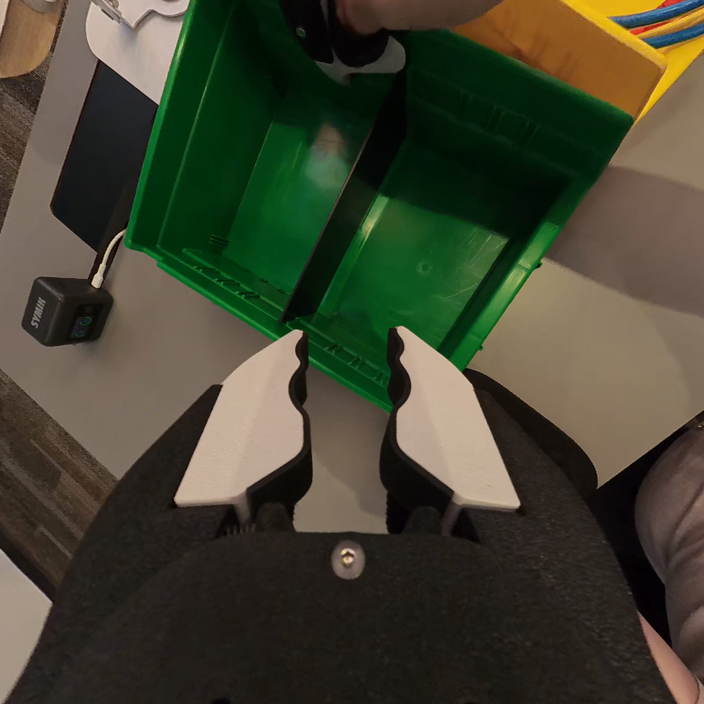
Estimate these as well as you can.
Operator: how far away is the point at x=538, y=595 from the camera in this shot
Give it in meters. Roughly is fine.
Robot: About 0.05 meters
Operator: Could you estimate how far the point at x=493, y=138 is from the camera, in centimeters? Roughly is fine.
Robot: About 21 centimeters
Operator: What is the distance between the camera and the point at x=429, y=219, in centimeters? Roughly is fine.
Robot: About 27 centimeters
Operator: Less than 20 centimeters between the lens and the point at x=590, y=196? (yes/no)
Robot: No
